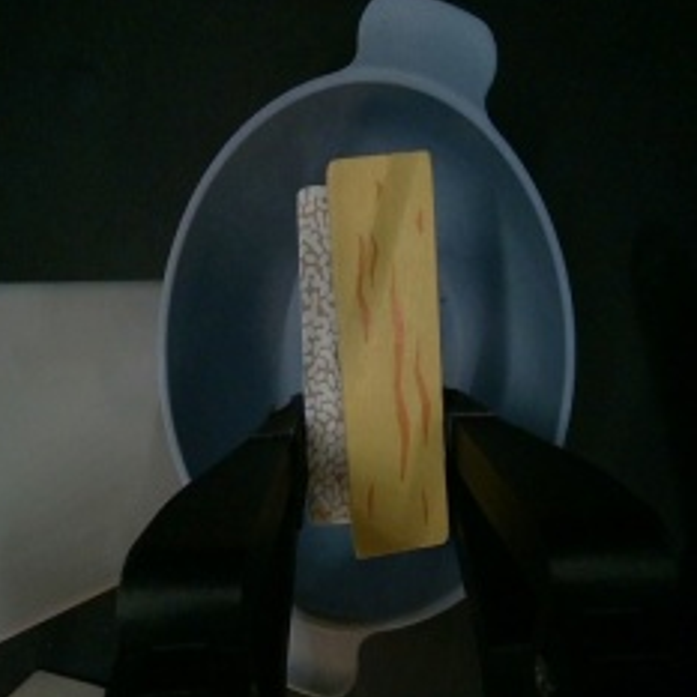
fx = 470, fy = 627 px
Pixel [653, 19] closer than 350mm to the lens? (yes/no) Yes
Locate the pale blue bowl and estimate the distance from the camera (mm). [530, 258], 140mm
I'd like the distance from the camera to pixel [109, 204]. [mm] No need to be exact. Number only. 195
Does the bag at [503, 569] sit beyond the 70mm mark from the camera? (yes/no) Can't see any bag
